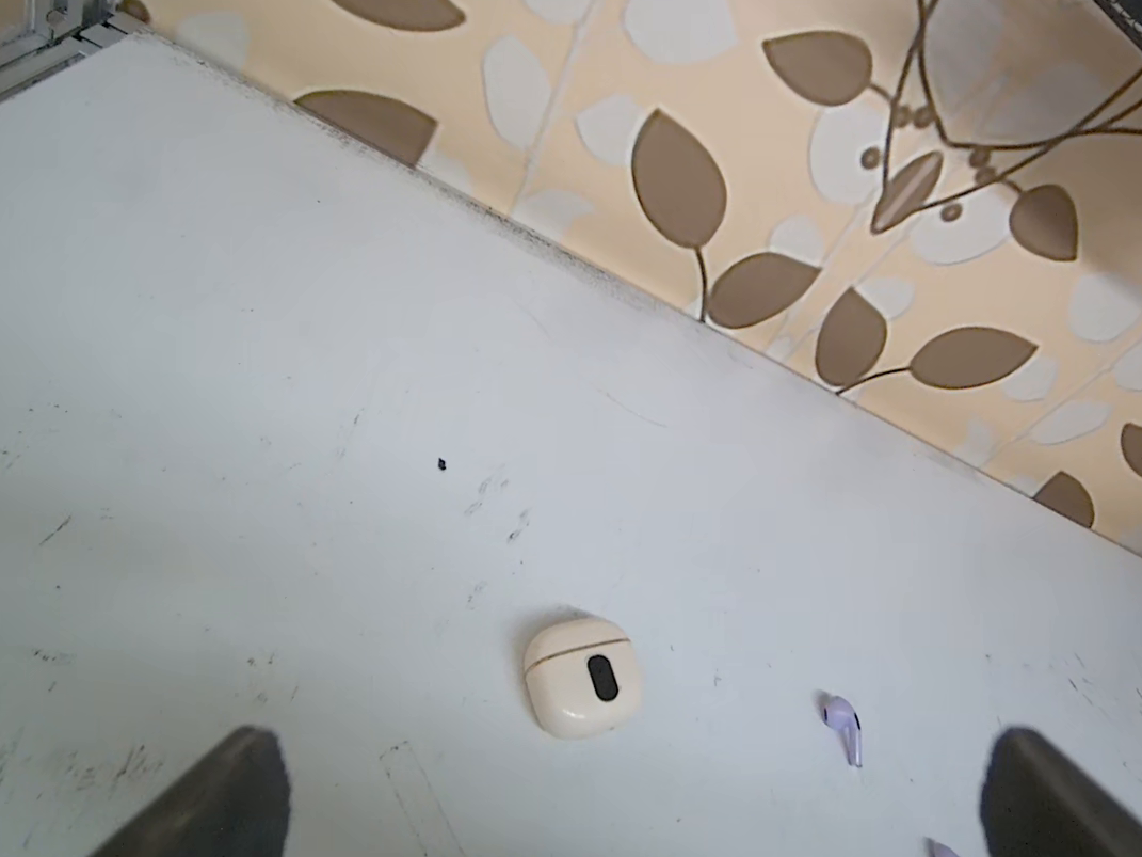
Query: For a 100 millimeters opening, is the cream charging case at [579, 654] narrow enough?
Result: yes
